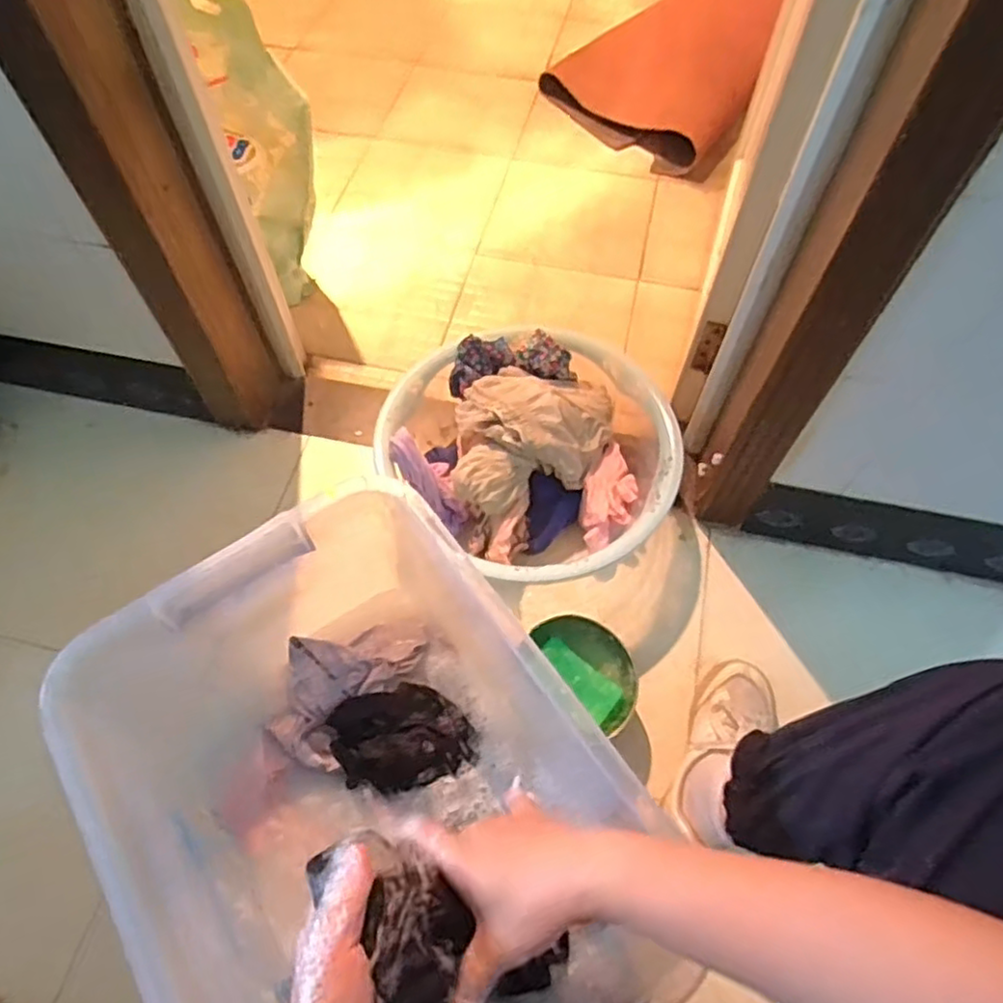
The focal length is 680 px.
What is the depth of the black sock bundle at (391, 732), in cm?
69.4
